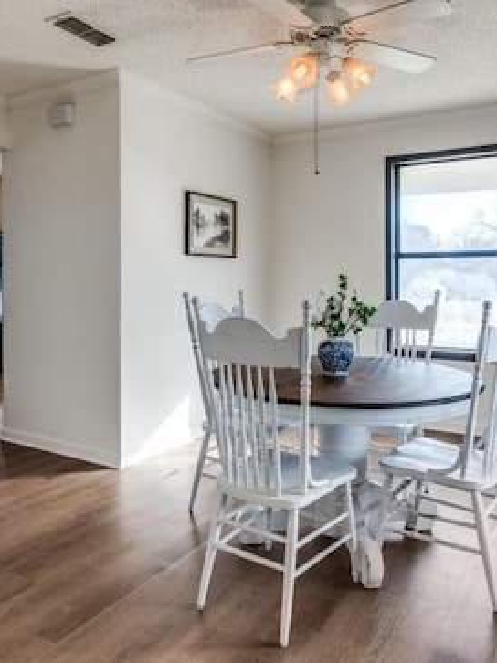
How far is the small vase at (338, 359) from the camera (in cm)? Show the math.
Edges: (336, 337), (336, 377)
Real span ≈ 17.7 cm
Span in the image = 377 − 337 = 40 px
Focal length ≈ 570 px
Distance from the camera = focal length × real span ÷ span in the image = 570 × 17.7 ÷ 40 = 252.2 cm
